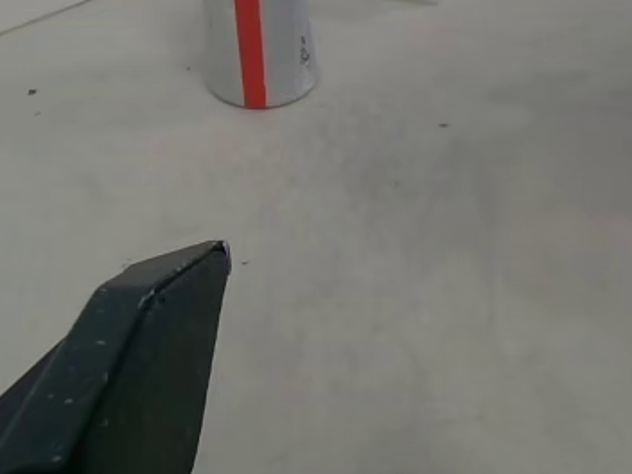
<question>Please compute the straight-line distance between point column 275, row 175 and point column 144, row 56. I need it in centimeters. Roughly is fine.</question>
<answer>11 centimeters</answer>
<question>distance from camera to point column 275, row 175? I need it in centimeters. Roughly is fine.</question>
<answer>28 centimeters</answer>
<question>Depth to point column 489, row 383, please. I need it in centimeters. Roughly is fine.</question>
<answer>21 centimeters</answer>
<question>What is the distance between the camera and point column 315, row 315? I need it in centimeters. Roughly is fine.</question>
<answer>23 centimeters</answer>
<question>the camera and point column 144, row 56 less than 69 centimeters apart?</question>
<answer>yes</answer>
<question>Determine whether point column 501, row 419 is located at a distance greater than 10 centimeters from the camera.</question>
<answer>yes</answer>
